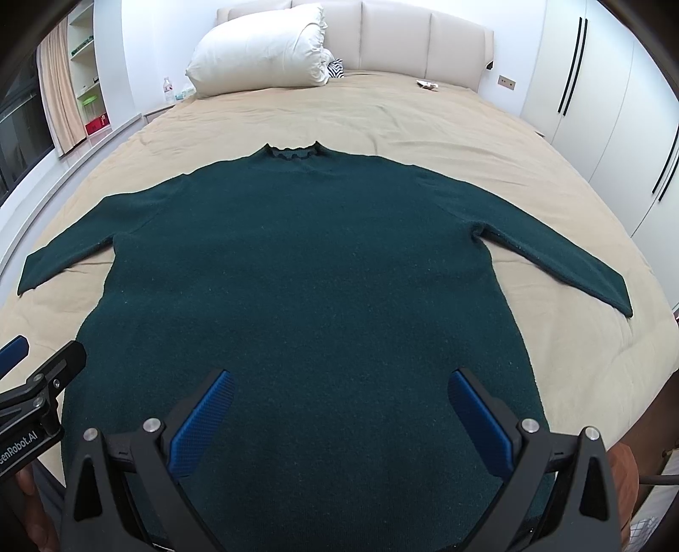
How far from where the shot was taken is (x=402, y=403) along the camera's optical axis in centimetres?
17.9

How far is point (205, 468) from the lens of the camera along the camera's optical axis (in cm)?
14.1

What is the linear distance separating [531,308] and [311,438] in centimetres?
26.0

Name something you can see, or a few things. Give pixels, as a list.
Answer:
- water bottle (168, 88)
- white rolled duvet (263, 55)
- padded headboard (403, 38)

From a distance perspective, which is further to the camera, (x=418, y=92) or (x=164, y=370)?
(x=418, y=92)

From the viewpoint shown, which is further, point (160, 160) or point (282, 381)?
point (160, 160)

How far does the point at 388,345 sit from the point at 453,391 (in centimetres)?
10.1

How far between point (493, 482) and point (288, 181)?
41.4 cm

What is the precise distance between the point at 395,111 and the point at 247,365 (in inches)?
30.59

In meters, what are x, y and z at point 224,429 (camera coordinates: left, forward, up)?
(0.085, 0.161, -0.101)

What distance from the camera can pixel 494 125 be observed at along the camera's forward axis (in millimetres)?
695

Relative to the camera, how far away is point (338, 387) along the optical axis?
18.6 cm

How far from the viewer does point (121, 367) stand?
6.86 inches

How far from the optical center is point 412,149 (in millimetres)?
447

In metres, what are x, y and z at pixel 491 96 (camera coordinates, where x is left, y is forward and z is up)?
(-1.260, 1.414, 1.635)

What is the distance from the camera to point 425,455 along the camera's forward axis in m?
0.154

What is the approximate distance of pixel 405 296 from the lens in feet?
0.768
